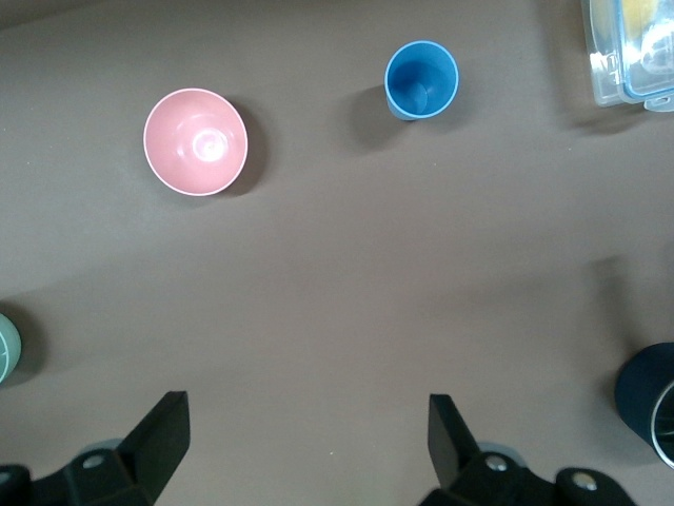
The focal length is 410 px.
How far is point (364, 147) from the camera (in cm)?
57.3
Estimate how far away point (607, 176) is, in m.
0.575
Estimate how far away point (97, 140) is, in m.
0.577
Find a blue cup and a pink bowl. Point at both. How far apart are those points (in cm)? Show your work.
Blue cup: pixel (422, 71), depth ≈ 52.2 cm
Pink bowl: pixel (195, 139), depth ≈ 56.1 cm
Offset across the image ≈ 31.6 cm
Depth offset = 56.1 - 52.2 = 3.9 cm
Straight-line distance = √(offset across the image² + depth offset²) = √(31.6² + 3.9²) = 31.8 cm
